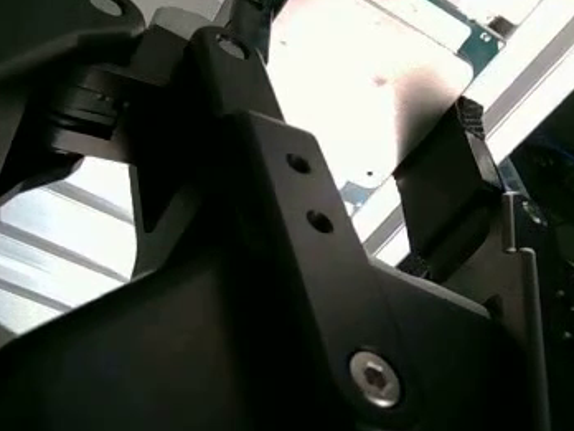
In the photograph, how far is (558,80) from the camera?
0.811 ft

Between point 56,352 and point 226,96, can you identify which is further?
point 226,96

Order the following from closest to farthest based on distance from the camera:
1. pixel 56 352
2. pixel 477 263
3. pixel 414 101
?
pixel 56 352 → pixel 477 263 → pixel 414 101

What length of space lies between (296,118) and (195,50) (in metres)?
0.048

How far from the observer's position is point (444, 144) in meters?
0.155

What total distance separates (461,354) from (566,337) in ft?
0.055

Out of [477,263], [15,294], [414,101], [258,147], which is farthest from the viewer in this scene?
[15,294]

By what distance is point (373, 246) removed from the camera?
0.311m

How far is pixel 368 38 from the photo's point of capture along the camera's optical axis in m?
0.146

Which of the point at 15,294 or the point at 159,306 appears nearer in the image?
the point at 159,306

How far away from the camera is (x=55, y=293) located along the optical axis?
331 mm

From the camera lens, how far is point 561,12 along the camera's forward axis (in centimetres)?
23.2

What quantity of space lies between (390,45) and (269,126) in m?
0.065

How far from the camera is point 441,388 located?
82mm

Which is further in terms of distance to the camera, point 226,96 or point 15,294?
point 15,294

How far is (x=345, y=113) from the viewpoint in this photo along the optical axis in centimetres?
15.5

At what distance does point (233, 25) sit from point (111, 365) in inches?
3.28

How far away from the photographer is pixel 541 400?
0.264 feet

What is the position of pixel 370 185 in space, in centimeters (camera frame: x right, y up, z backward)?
(2.1, 0.8, -16.8)

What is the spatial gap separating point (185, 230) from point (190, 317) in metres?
0.030

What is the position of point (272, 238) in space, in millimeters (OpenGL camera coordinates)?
(-2, -3, -79)

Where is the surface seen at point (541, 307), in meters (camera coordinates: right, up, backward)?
(0.037, -0.014, -0.095)
